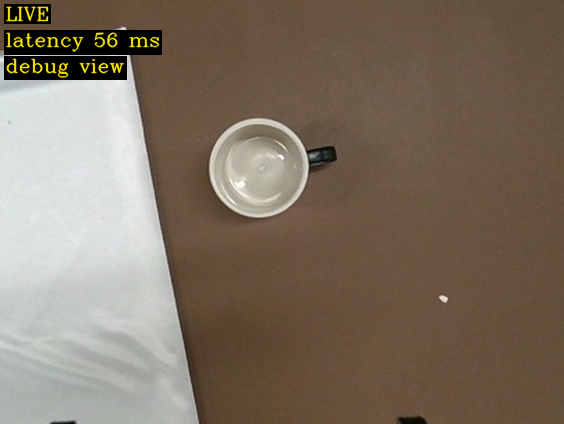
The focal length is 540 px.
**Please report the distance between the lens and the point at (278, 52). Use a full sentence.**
The point at (278, 52) lies at roughly 23.5 in from the camera.

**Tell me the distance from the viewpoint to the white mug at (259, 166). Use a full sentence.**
The white mug at (259, 166) appears at a camera distance of 23.7 in.

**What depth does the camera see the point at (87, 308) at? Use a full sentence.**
The image puts the point at (87, 308) at a depth of 24.2 in.

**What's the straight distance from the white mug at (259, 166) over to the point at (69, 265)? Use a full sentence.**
Between the white mug at (259, 166) and the point at (69, 265), the distance is 9.7 in.

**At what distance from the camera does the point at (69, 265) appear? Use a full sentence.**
From where the picture was taken, the point at (69, 265) is about 24.1 in away.

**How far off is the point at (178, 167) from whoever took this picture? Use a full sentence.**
Looking through the camera, the point at (178, 167) is about 23.9 in away.

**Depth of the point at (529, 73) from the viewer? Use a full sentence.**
Measured from the camera, the point at (529, 73) is 23.4 in away.

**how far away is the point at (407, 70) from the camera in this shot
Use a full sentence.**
The distance between the lens and the point at (407, 70) is 23.5 in.

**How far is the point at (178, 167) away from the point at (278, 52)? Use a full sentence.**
The vector from the point at (178, 167) to the point at (278, 52) has a length of 6.6 in.

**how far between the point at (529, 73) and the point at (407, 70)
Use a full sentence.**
As the crow flies, the point at (529, 73) to the point at (407, 70) is 5.3 in.

